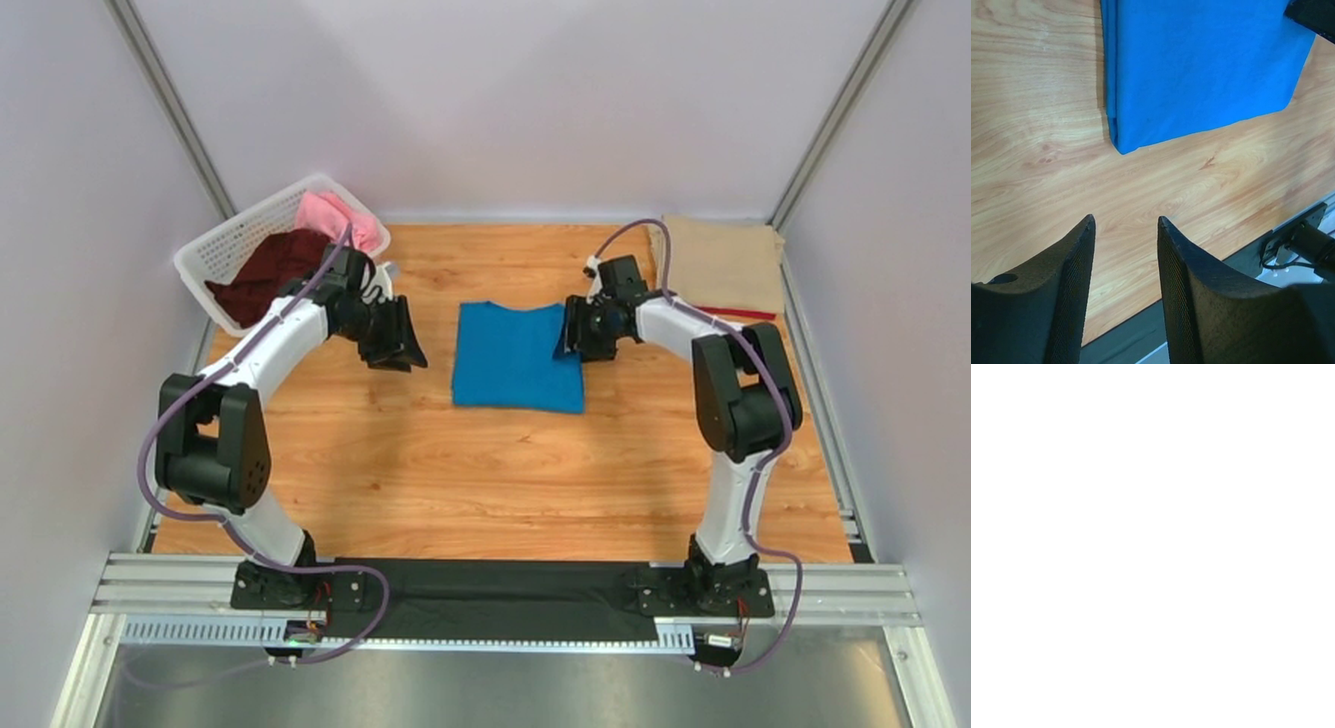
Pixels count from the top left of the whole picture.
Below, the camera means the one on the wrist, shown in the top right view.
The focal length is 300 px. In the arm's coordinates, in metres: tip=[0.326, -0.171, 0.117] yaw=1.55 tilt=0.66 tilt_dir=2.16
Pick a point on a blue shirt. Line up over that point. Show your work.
Blue shirt: at (1198, 68)
Where the gripper would land: (1052, 152)
Error right in the image: about 0.124 m
Error up in the image: about 0.056 m
Image right, in the arm's axes = (cos(yaw), sin(yaw)) = (cos(1.55), sin(1.55)) = (0.021, 1.000)
Image up, in the arm's axes = (-sin(yaw), cos(yaw)) = (-1.000, 0.021)
Move = error right * image right + error up * image up = 0.124 * (0.021, 1.000) + 0.056 * (-1.000, 0.021) = (-0.053, 0.125) m
Goal = tip + move = (0.326, -0.171) + (-0.053, 0.125) = (0.273, -0.046) m
Distance to move = sqrt((-0.053)^2 + 0.125^2) = 0.136 m
Lined up already (within 0.02 m)? 0.136 >= 0.02, so no
